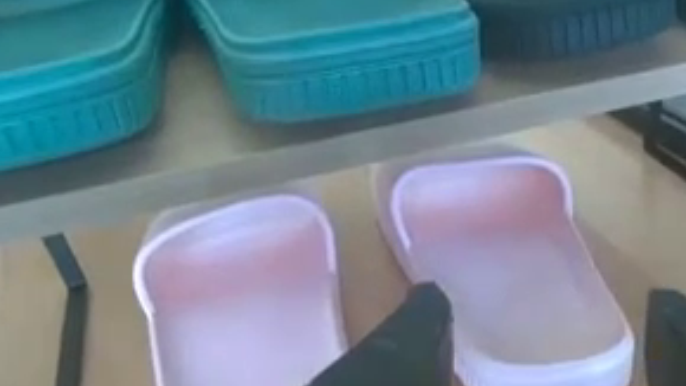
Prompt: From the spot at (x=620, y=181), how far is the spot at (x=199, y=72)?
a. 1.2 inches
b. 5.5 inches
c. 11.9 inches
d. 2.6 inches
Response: c. 11.9 inches

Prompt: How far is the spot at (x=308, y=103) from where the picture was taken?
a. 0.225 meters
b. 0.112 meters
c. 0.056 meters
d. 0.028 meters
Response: a. 0.225 meters

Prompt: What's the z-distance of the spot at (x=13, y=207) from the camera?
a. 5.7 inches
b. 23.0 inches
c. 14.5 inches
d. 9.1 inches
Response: d. 9.1 inches

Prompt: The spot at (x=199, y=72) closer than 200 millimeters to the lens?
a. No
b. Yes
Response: a. No

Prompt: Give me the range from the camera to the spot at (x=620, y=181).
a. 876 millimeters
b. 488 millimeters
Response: b. 488 millimeters

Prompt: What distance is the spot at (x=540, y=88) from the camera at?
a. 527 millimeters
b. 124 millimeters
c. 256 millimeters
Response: c. 256 millimeters

